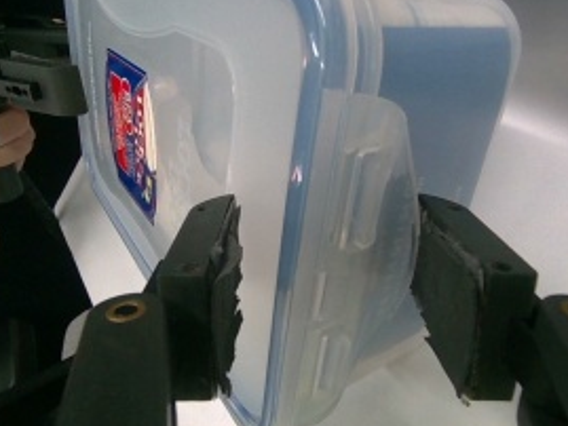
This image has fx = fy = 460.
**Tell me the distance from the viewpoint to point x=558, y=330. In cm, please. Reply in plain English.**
Depth: 6.3 centimeters.

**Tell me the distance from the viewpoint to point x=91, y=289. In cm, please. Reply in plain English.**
Depth: 32.5 centimeters.

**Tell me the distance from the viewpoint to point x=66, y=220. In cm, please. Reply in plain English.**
Depth: 38.4 centimeters.

